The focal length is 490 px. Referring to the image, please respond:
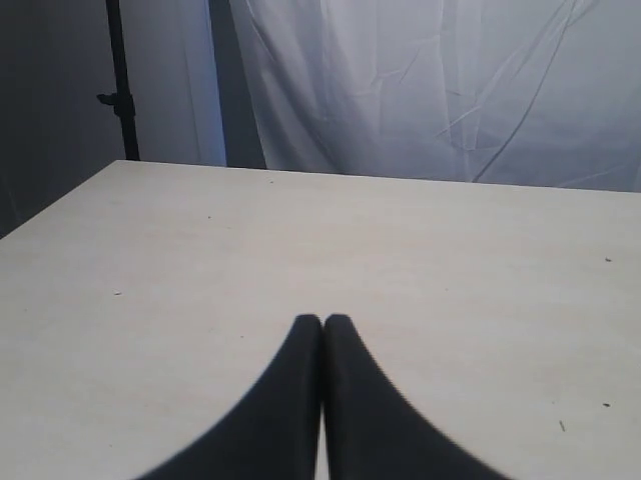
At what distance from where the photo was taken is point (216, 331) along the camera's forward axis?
1.245 ft

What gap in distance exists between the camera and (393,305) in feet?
1.352

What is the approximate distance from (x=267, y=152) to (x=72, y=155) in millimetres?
374

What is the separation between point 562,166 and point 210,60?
0.593 metres

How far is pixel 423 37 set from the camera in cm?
67.8

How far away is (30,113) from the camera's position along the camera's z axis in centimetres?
91.7

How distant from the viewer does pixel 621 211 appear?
0.577 meters

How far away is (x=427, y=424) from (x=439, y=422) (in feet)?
0.867

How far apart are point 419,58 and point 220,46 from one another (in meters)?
0.354

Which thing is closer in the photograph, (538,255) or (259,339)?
(259,339)

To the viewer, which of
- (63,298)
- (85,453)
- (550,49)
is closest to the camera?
(85,453)

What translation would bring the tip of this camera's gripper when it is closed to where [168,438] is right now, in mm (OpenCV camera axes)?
(-92, 101, 179)

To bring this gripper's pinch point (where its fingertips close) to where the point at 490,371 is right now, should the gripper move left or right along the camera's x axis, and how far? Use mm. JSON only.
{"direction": "right", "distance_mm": 119}

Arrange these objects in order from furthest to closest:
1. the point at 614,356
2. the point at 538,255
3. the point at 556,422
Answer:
the point at 538,255 > the point at 614,356 > the point at 556,422

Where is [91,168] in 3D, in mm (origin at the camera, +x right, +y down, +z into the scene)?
(-430, -93, 940)

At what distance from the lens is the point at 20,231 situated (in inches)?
19.93

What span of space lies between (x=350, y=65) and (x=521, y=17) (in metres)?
0.233

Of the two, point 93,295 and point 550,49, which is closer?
point 93,295

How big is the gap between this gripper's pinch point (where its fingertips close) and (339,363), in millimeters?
29

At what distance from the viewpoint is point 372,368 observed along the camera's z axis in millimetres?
90

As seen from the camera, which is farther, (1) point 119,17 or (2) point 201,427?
(1) point 119,17

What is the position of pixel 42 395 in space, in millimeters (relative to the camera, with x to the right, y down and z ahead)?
(-180, 116, 324)

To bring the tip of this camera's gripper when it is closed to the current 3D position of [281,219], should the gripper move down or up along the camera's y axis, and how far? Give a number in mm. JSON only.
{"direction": "up", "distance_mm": 30}

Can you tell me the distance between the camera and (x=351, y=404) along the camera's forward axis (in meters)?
0.078

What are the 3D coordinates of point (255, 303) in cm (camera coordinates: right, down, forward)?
(-5.3, 7.2, 41.0)

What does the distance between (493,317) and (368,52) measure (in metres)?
0.444

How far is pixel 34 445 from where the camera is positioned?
0.960 feet
